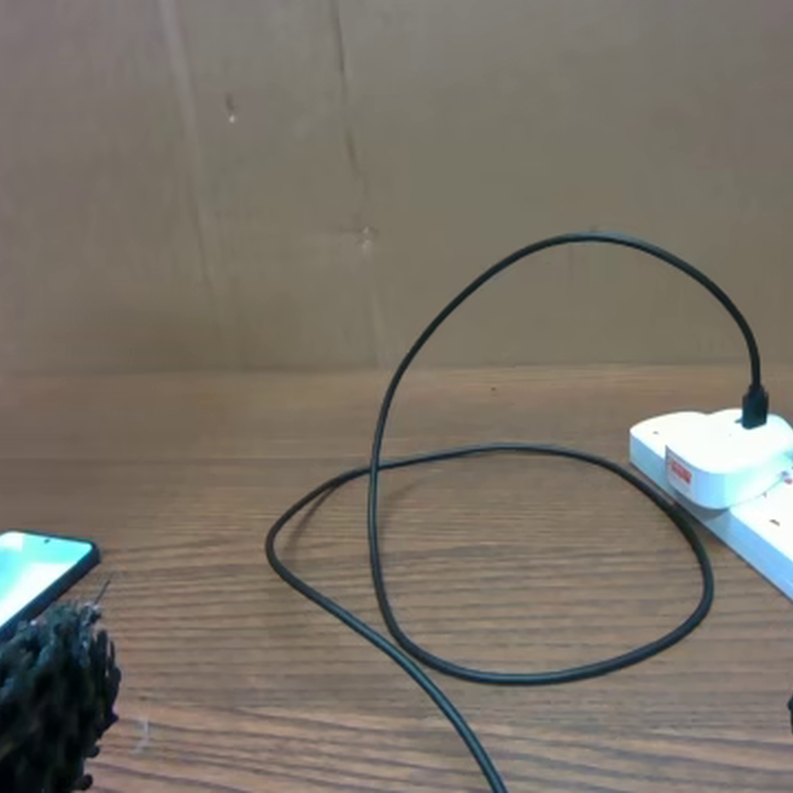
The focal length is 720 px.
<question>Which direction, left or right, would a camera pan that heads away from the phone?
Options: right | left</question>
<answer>right</answer>
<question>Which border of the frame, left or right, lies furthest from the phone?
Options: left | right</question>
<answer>right</answer>
